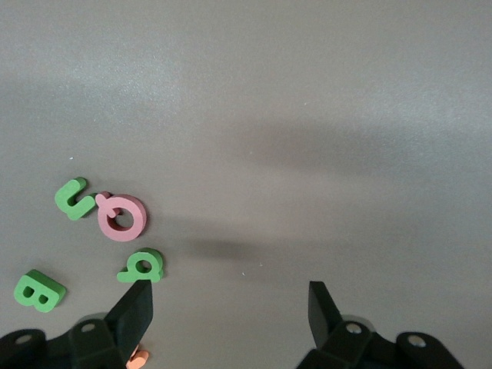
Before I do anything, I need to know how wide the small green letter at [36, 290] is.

3.3 centimeters.

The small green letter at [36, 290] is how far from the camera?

21.9 centimeters.

